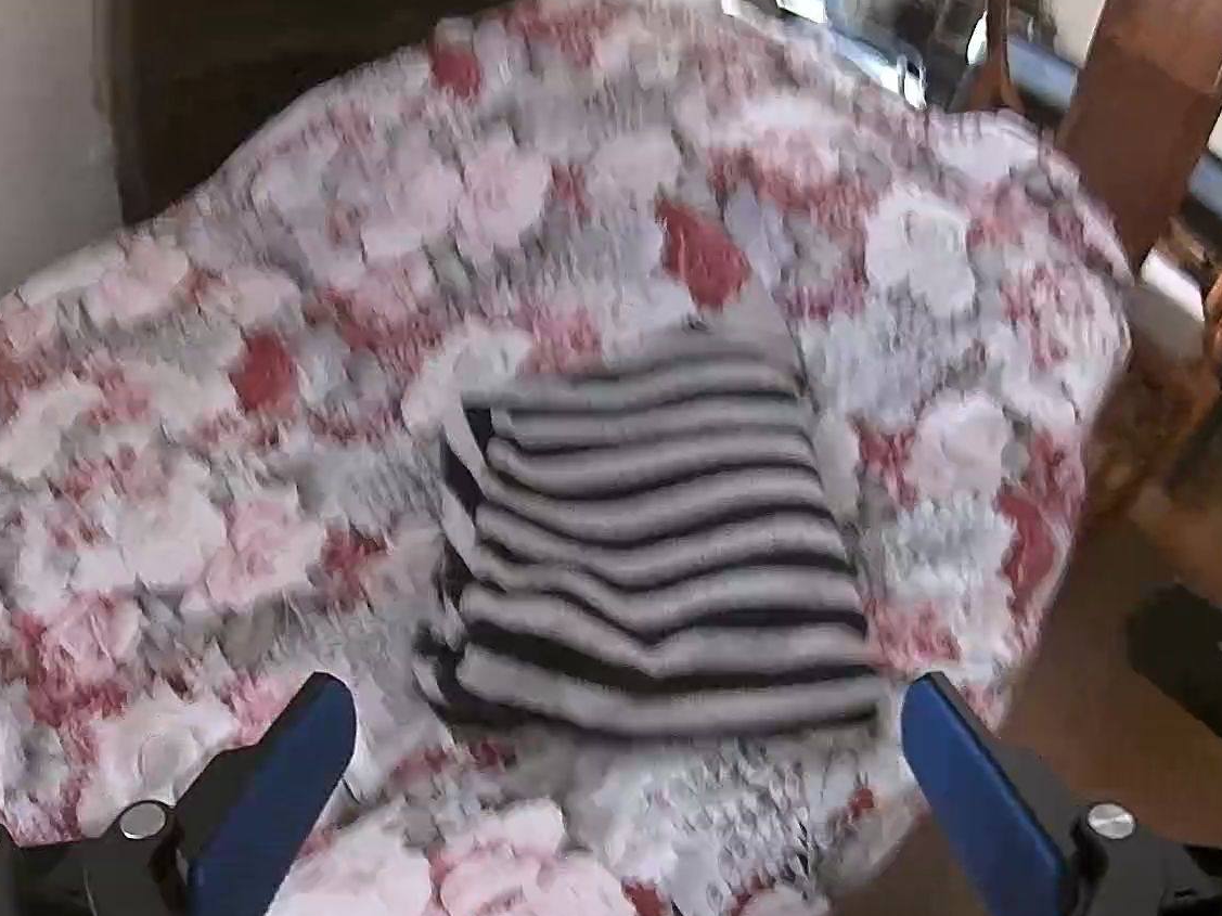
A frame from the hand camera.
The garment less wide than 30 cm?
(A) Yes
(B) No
A

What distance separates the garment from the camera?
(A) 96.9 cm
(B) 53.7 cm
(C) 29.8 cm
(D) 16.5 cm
C

